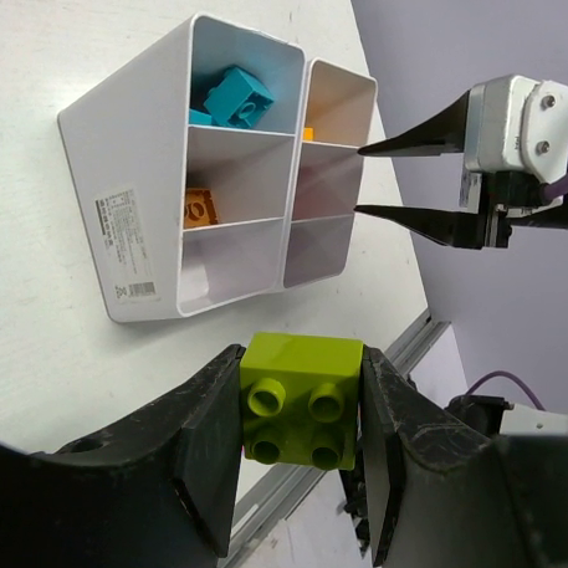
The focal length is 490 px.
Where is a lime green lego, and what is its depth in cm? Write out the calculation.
Position in the image: (298, 379)
Opposite edges: (294, 463), (303, 335)
Apparent size = √((303 - 294)² + (463 - 335)²) = 128 px
Actual size ≈ 3.5 cm
Distance from the camera = focal length · actual size / apparent size = 490 · 3.5 / 128 = 13.4 cm
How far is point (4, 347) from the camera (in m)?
0.269
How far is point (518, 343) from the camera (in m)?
0.772
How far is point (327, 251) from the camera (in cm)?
43.8
